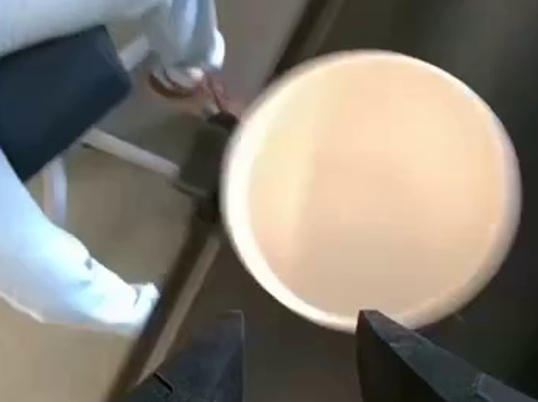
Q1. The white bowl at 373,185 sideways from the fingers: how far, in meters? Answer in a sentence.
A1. To line the gripper up with the white bowl at 373,185, it needs to move 0.058 meters right.

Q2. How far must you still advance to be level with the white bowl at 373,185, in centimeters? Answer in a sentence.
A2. The forward offset of the white bowl at 373,185 from the gripper's fingertips along the approach axis is 22.2 centimeters.

